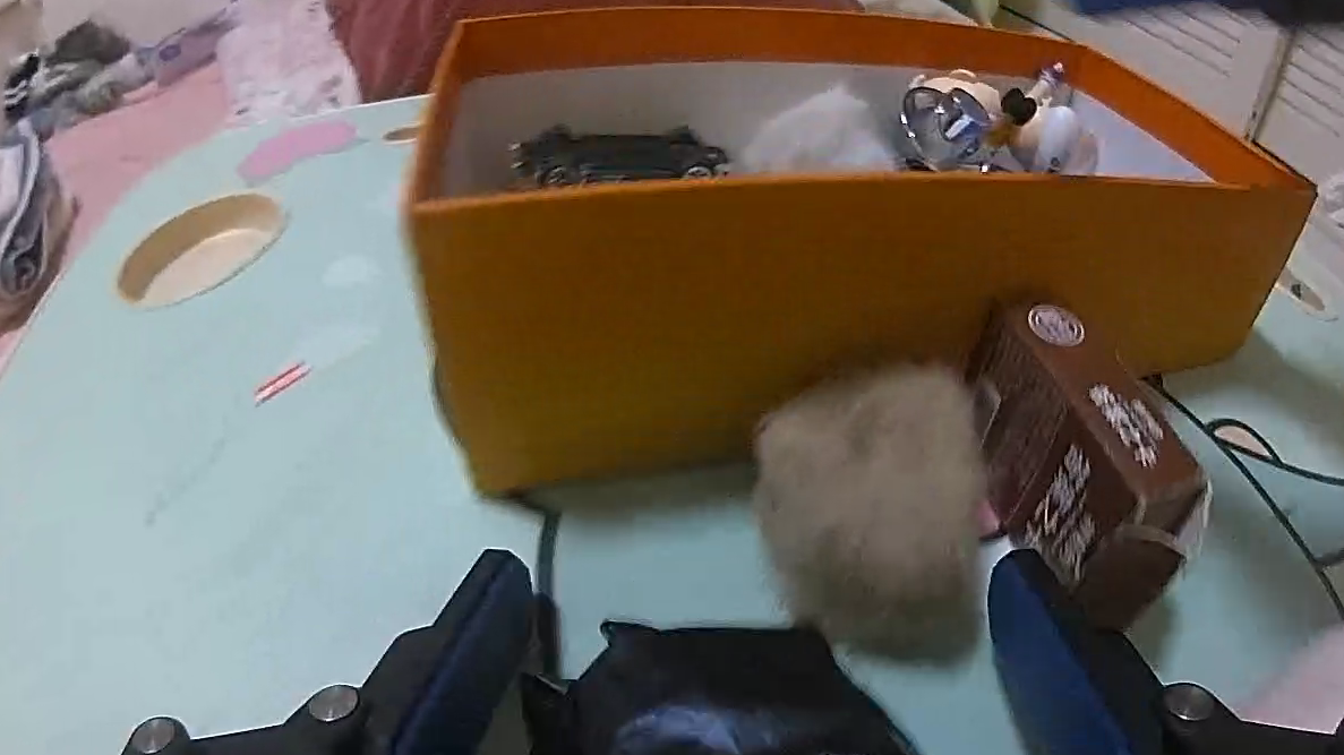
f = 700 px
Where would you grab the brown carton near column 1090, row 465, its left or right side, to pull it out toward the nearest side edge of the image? right
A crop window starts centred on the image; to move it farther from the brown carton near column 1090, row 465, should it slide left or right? left
